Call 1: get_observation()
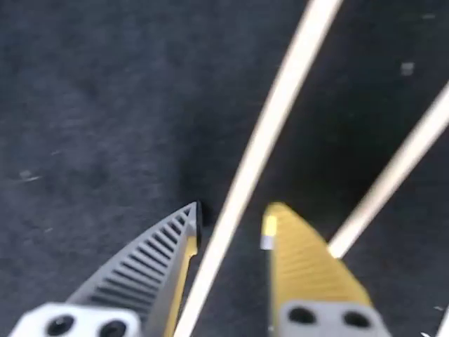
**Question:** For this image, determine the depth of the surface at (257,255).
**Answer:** The range from the camera to the surface at (257,255) is 15.1 centimeters.

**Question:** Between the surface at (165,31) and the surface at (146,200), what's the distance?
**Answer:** The surface at (146,200) lies at a distance from the surface at (165,31) of about 7.0 centimeters.

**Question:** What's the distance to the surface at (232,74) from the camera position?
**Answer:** Relative to the camera, the surface at (232,74) sits at a depth of 11.5 centimeters.

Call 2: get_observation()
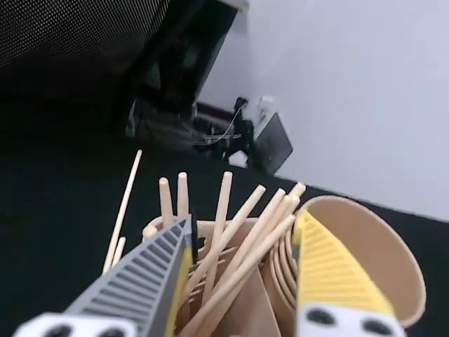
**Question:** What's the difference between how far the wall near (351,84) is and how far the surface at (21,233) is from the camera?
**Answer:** Measured from the camera, the wall near (351,84) sits behind the surface at (21,233) by 90.8 centimeters.

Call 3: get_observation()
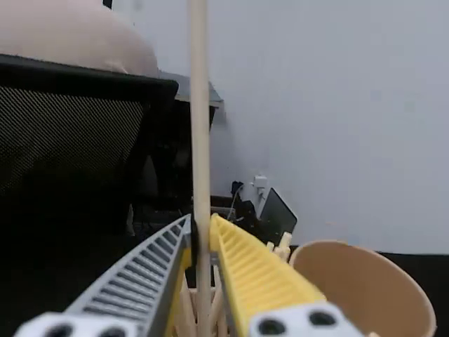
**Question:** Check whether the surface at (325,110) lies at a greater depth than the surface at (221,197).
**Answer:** No.

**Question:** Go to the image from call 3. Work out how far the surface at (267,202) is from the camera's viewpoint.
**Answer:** The distance between the camera and the surface at (267,202) comes out to 177.4 centimeters.

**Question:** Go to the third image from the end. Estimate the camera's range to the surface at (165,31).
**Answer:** The surface at (165,31) is at a depth of 10.9 centimeters.

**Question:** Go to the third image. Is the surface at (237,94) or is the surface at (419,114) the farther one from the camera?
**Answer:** Measured from the camera, the farther of the surface at (237,94) and the surface at (419,114) is the surface at (237,94).

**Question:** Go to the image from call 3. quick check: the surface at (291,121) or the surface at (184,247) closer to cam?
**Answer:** Comparing the surface at (291,121) with the surface at (184,247), the nearer to the camera is the surface at (184,247).

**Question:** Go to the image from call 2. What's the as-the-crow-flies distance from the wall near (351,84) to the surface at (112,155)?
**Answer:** A straight line from the wall near (351,84) to the surface at (112,155) would be 105.9 centimeters long.

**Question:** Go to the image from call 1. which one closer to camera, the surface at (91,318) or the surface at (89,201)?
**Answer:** Comparing how far the surface at (91,318) and the surface at (89,201) are from the camera, the nearer is the surface at (91,318).

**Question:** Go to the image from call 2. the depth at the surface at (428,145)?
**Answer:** The surface at (428,145) has a depth from the camera of 87.8 centimeters.

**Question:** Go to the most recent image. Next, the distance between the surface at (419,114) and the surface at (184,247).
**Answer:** In the real scene, the surface at (419,114) and the surface at (184,247) are separated by 100.3 centimeters, point to point.

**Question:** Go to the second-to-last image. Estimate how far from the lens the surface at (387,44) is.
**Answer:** The surface at (387,44) sits 107.6 centimeters from the camera.

